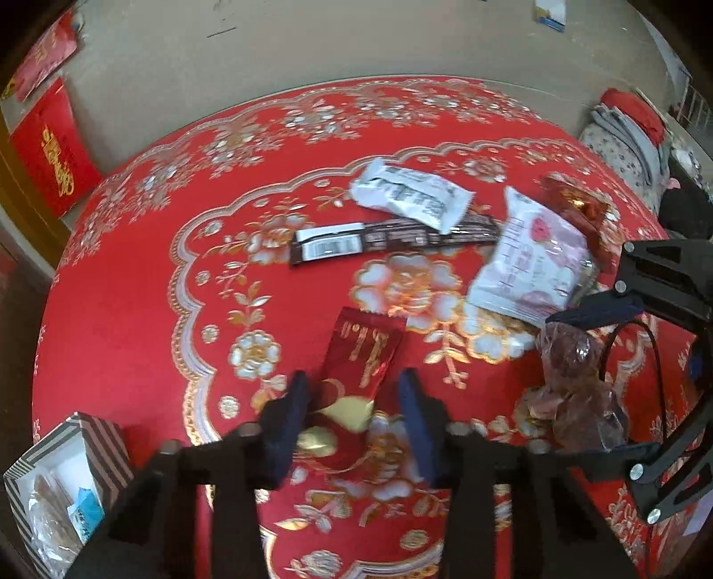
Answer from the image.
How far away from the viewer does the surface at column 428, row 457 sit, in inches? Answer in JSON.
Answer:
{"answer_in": 2.9}
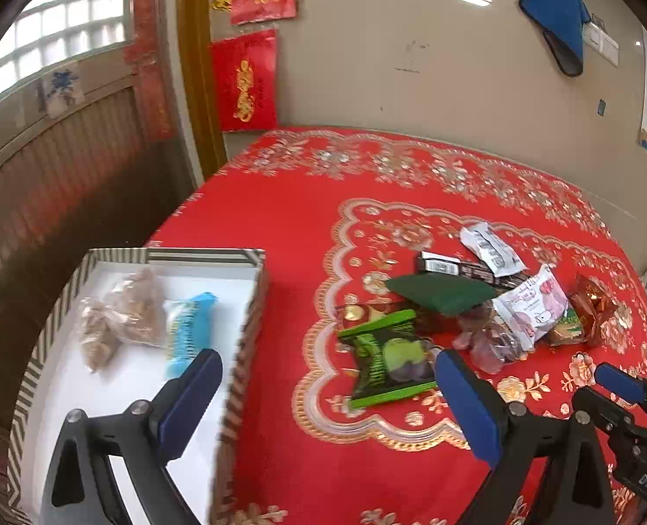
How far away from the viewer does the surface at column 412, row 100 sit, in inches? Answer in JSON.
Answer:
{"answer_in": 19.7}
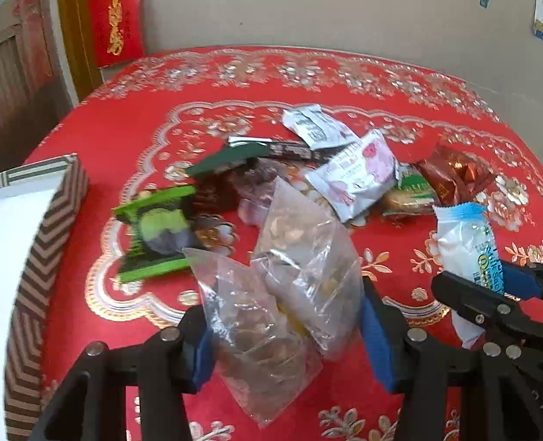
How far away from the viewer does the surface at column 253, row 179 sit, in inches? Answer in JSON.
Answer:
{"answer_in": 6.8}
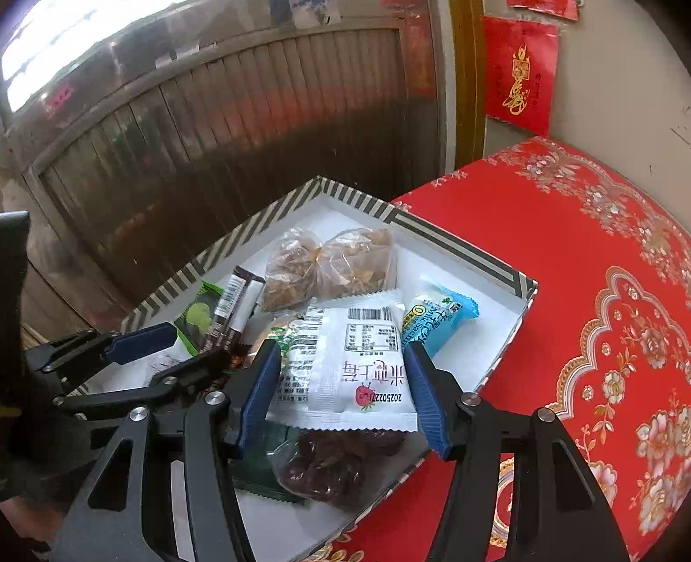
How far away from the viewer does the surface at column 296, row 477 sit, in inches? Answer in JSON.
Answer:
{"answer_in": 3.8}
